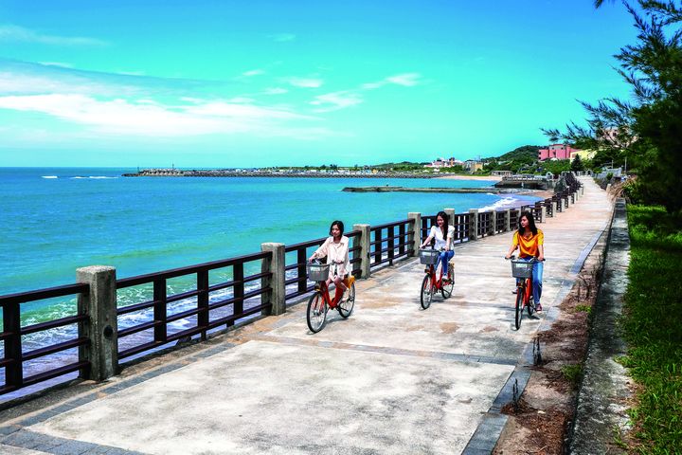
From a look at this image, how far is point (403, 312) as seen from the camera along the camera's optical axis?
11.1m

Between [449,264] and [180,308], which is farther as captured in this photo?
[180,308]

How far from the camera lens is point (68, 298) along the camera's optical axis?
24141 millimetres

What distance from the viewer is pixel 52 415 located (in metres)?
6.21

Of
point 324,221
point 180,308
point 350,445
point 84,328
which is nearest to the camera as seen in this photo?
point 350,445

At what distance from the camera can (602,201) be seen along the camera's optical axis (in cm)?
5194

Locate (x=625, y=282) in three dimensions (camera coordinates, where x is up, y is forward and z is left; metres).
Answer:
(-0.95, 10.74, -4.88)

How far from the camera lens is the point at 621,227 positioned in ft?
64.0

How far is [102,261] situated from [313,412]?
35396 millimetres

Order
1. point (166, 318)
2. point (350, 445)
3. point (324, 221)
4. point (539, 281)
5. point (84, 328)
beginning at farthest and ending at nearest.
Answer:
point (324, 221) → point (539, 281) → point (166, 318) → point (84, 328) → point (350, 445)

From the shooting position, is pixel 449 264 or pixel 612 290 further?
pixel 449 264

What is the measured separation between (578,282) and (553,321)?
13.3ft

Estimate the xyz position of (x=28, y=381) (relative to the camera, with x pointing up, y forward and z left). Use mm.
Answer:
(-1674, 6812, 3394)

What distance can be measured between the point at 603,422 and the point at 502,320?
18.2 feet

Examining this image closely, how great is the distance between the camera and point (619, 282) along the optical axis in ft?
35.0

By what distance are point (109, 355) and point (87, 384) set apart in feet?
1.30

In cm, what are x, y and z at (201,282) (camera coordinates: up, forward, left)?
(-83, 933, 208)

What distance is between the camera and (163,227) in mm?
59094

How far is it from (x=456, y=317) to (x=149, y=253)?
33.5 m

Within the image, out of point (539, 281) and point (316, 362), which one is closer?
point (316, 362)

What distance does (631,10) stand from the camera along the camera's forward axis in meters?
5.84

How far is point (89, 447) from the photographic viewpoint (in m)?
5.39

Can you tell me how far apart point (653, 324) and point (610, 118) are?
107 inches
